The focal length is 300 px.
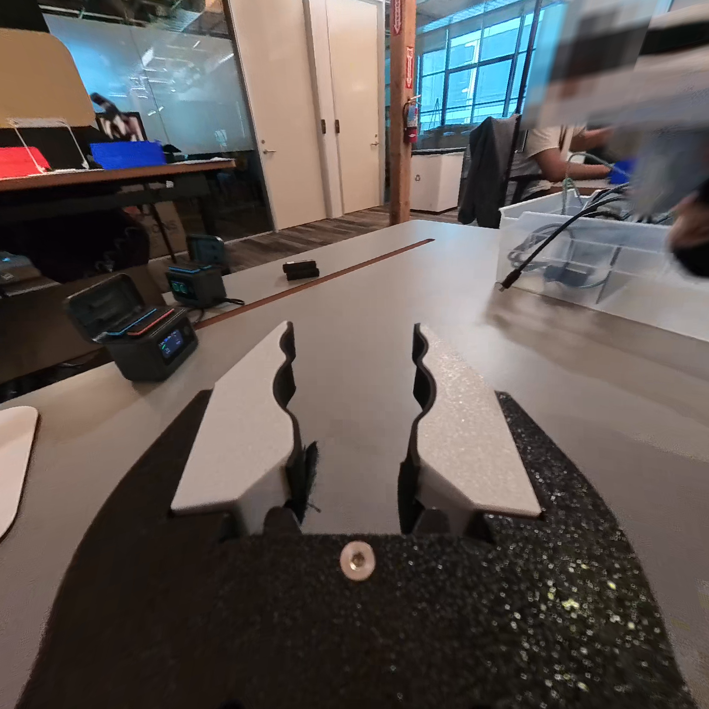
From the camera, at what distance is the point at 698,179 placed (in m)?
0.13

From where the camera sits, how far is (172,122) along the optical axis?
2.95 m

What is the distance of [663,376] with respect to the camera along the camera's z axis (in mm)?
262

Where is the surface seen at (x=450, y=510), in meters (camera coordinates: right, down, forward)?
(0.022, 0.035, 0.067)

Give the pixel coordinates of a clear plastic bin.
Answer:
(633, 307)

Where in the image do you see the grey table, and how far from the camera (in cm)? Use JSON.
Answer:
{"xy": [383, 291], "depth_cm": 45.2}

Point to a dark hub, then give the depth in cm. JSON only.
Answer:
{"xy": [568, 274], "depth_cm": 37.2}

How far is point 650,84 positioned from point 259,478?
186 mm

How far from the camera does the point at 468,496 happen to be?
0.06 m

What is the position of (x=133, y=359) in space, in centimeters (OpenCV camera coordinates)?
(-21.1, 0.5, 28.3)

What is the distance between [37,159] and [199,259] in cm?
132.8

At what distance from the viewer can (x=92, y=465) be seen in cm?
22.2

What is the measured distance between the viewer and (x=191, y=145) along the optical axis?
3.12 m

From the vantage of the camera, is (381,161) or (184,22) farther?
(381,161)

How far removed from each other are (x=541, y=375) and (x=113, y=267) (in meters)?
2.03

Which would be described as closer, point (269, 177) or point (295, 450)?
point (295, 450)

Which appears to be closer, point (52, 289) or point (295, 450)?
point (295, 450)

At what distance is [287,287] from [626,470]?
0.46m

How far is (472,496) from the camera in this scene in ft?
0.21

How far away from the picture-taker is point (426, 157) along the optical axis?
4076 mm
